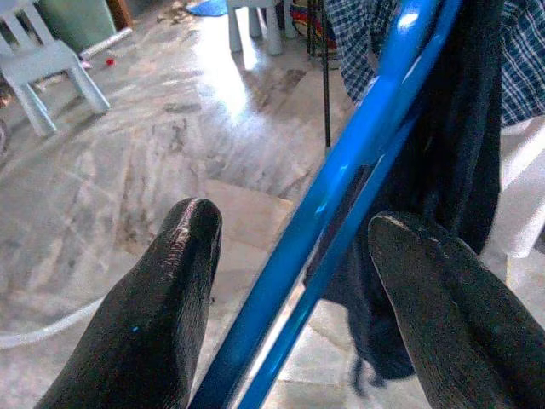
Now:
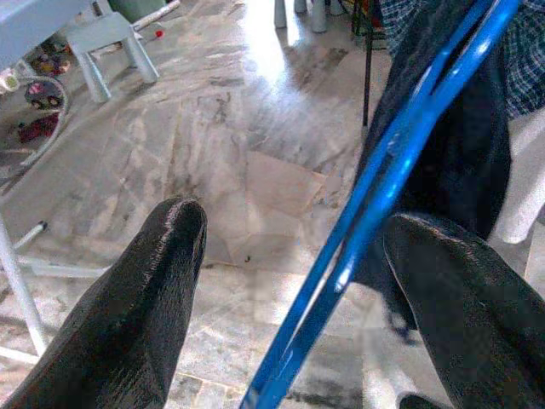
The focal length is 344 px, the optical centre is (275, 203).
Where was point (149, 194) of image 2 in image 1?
[99, 235]
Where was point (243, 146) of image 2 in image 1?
[203, 175]
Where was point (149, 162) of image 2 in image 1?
[99, 198]
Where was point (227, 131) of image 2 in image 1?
[185, 160]
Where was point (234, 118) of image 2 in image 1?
[192, 146]
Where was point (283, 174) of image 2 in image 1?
[247, 202]
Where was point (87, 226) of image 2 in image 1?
[26, 277]
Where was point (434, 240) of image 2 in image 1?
on the gripper
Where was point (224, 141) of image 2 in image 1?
[181, 171]
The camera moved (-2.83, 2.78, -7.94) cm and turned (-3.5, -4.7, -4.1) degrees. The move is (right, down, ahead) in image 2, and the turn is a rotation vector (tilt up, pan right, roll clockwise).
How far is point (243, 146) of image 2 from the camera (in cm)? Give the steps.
In image 1: (203, 175)
Lens distortion: small
Without the rotation = (203, 175) rotated by (3.5, 4.7, 4.1) degrees = (235, 150)
Parallax in x = 235 - 243 = -8 px, too small to triangulate
Estimated depth ≈ 133.8 cm
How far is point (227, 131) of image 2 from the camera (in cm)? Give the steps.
In image 1: (185, 160)
Lens distortion: small
Without the rotation = (185, 160) rotated by (3.5, 4.7, 4.1) degrees = (218, 134)
Parallax in x = 218 - 227 = -9 px, too small to triangulate
Estimated depth ≈ 140.9 cm
